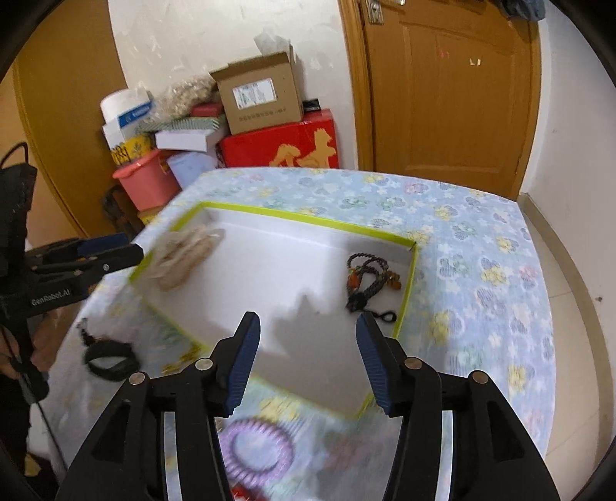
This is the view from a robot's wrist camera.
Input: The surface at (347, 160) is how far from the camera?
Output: That's 36.2 inches.
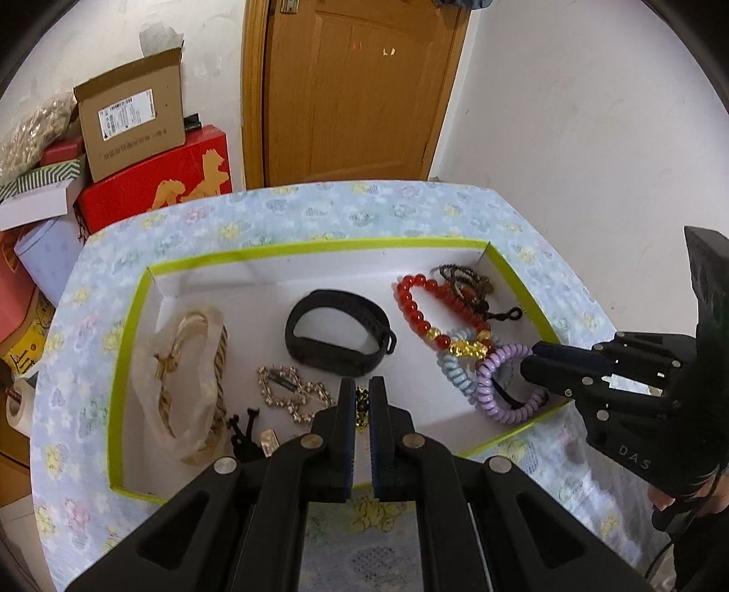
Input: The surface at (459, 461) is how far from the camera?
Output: That's 2.8 inches.
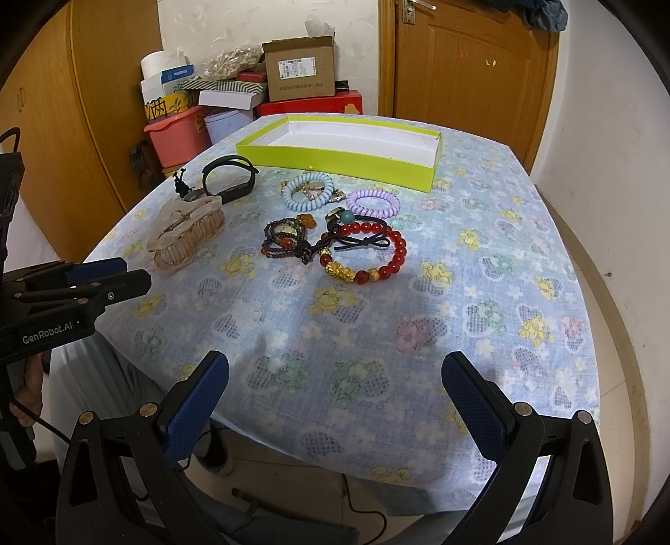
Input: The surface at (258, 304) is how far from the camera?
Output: That's 7.1 inches.
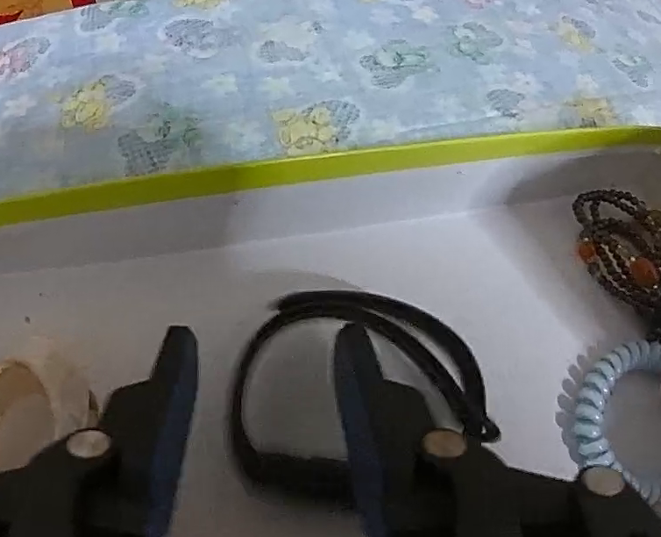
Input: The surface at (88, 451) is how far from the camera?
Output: That's 3.0 inches.
